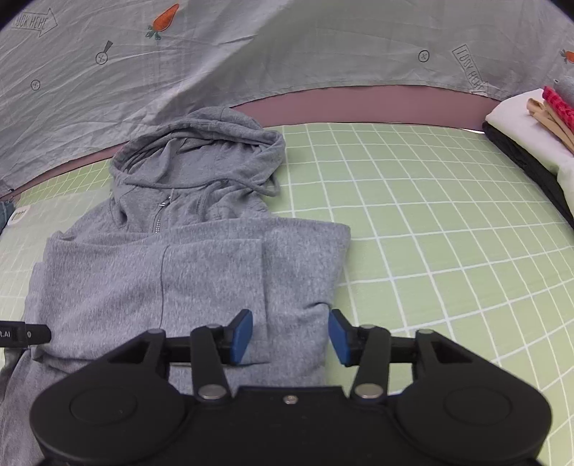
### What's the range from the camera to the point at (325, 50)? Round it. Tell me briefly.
The point at (325, 50) sits 14in from the camera.

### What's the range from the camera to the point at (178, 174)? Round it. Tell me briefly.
The point at (178, 174) sits 13in from the camera.

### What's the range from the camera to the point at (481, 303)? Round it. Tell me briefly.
The point at (481, 303) sits 8in from the camera.

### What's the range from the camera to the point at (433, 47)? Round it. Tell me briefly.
The point at (433, 47) sits 13in from the camera.

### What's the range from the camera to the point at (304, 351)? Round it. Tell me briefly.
The point at (304, 351) sits 6in from the camera.

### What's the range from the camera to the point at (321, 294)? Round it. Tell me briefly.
The point at (321, 294) sits 7in from the camera.

